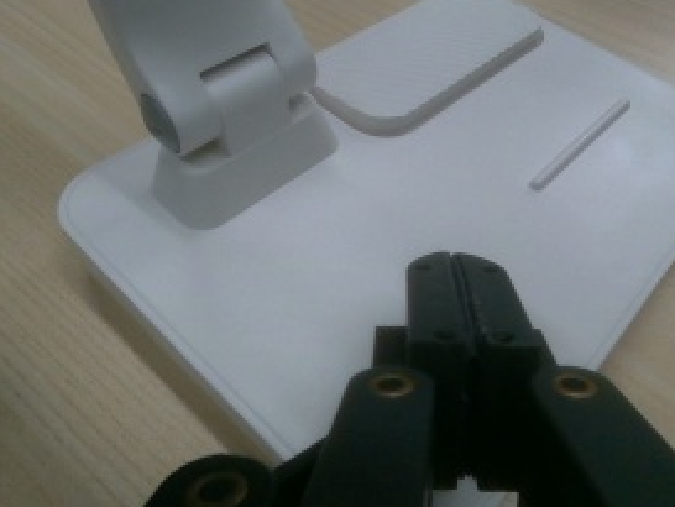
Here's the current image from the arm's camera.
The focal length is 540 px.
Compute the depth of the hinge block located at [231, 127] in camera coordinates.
12.1 cm
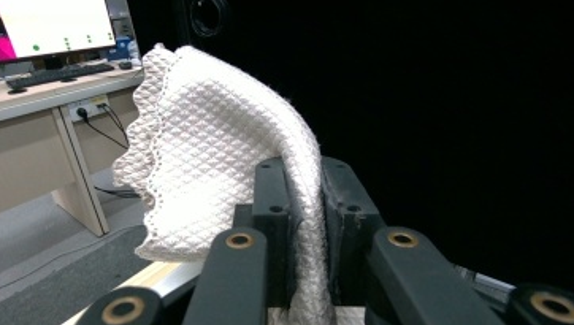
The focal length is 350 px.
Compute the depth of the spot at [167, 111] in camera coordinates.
12.7 cm
